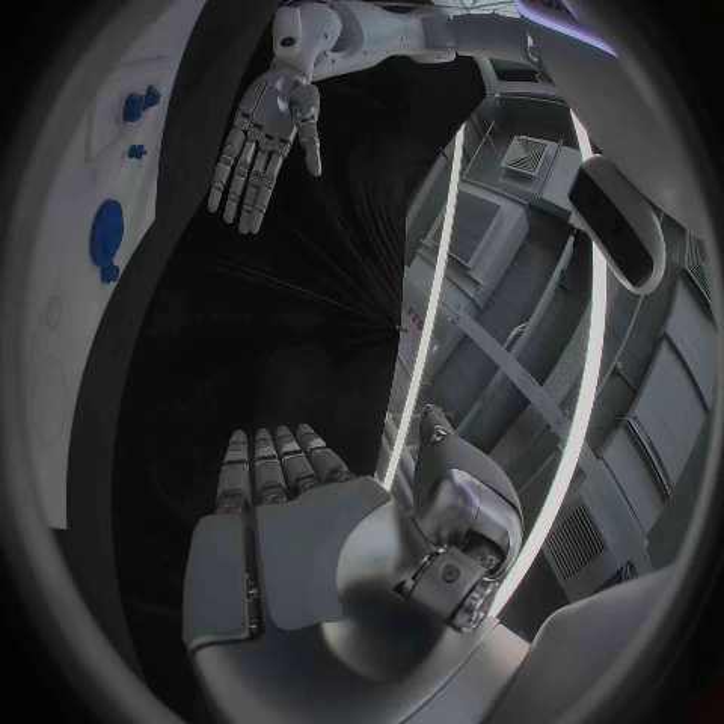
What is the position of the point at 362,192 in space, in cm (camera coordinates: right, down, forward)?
(2.9, -75.4, 98.2)

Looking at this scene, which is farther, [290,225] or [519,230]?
[519,230]

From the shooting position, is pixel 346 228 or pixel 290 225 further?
pixel 346 228

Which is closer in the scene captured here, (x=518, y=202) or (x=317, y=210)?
(x=317, y=210)

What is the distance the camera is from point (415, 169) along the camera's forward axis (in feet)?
3.859

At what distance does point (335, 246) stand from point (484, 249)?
83.12 inches

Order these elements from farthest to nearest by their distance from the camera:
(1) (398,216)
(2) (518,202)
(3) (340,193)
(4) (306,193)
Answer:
(2) (518,202) > (1) (398,216) > (3) (340,193) > (4) (306,193)

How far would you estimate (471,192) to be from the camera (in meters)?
2.149

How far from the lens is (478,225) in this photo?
6.871 feet

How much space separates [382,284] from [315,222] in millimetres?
532

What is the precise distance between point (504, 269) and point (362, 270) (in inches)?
85.99

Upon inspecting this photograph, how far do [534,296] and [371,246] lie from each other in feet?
6.461

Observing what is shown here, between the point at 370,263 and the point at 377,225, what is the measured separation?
0.228 metres

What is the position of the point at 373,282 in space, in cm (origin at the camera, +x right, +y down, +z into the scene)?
(9.1, -36.1, 112.7)

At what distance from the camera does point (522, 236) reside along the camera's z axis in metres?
1.845

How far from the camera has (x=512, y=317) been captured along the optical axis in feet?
6.309

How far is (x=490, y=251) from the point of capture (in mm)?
1989

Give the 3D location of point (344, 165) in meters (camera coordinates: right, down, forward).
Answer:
(-0.062, -0.761, 0.808)

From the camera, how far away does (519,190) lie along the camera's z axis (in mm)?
1678

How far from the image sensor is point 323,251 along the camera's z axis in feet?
2.872

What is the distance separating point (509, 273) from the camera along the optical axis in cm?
203.0

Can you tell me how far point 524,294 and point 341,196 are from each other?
226.3 cm

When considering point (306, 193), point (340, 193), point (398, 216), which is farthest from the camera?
point (398, 216)
